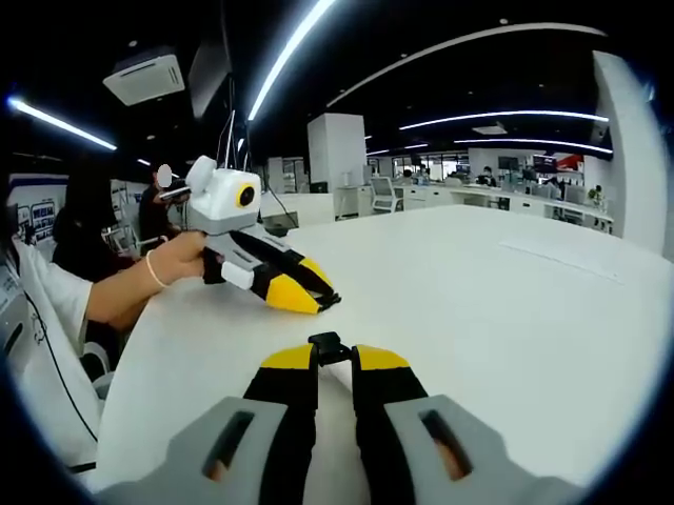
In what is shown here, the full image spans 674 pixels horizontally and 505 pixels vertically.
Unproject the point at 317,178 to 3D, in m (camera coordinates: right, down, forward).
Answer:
(-0.468, -1.778, 5.186)

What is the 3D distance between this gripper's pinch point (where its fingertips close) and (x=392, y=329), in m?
0.056

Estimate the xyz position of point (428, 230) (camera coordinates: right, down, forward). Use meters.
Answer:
(0.208, -0.047, 0.476)

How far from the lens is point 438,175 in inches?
204.61

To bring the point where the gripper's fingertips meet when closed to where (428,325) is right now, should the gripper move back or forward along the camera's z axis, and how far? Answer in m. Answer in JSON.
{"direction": "forward", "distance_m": 0.042}

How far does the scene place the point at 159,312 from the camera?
0.671 feet

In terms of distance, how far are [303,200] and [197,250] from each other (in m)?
1.925

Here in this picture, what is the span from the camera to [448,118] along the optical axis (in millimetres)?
3999

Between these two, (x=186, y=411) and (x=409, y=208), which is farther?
(x=409, y=208)

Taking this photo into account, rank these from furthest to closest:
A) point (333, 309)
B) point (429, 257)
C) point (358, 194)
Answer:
point (358, 194)
point (429, 257)
point (333, 309)

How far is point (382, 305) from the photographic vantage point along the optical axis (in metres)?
0.208

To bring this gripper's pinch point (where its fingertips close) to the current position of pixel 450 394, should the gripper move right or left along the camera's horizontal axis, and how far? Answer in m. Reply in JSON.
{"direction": "right", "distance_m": 0.056}

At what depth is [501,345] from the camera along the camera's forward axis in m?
0.125

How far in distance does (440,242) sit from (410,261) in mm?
118

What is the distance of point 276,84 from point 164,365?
430.1cm

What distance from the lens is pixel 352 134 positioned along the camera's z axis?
470.5 cm

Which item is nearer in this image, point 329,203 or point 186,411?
point 186,411

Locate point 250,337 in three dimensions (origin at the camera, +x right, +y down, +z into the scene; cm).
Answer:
(-7.5, 7.5, 17.3)

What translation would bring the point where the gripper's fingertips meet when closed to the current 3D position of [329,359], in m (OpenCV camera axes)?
(-0.016, 0.010, -0.004)

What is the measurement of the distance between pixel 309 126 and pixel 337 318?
5875 mm

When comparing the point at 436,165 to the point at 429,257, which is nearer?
the point at 429,257

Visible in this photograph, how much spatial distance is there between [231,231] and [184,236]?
5.7cm

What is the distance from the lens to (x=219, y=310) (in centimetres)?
21.6

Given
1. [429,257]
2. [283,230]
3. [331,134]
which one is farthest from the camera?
[331,134]

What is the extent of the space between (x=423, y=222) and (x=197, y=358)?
57.3 centimetres

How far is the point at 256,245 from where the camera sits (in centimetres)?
24.6

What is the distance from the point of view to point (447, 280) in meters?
0.241
